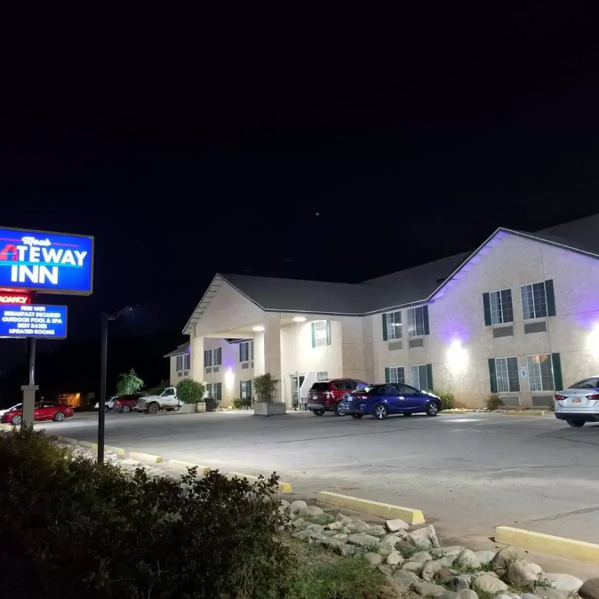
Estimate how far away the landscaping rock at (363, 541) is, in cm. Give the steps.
Edge pixels: (348, 537), (379, 543)
Physical size: about 31.4 cm
Apparent size = sqrt((379 - 348)^2 + (543 - 537)^2) = 32 px
Focal length: about 610 px
Depth = focal length * physical size / apparent size = 610 * 31.4 / 32 = 598.6 cm
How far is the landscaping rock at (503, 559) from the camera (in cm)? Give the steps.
Edge pixels: (515, 548), (493, 571)
Physical size: about 26.1 cm
Apparent size = sqrt((515 - 493)^2 + (571 - 548)^2) = 32 px
Depth = focal length * physical size / apparent size = 610 * 26.1 / 32 = 497.5 cm
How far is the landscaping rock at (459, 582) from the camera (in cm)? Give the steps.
Edge pixels: (448, 585), (471, 580)
Physical size: about 18.3 cm
Apparent size = sqrt((471 - 448)^2 + (585 - 580)^2) = 24 px
Depth = focal length * physical size / apparent size = 610 * 18.3 / 24 = 465.1 cm
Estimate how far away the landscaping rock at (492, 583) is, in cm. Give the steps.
Edge pixels: (473, 579), (507, 588)
Physical size: about 26.4 cm
Apparent size = sqrt((507 - 473)^2 + (588 - 579)^2) = 35 px
Depth = focal length * physical size / apparent size = 610 * 26.4 / 35 = 460.1 cm
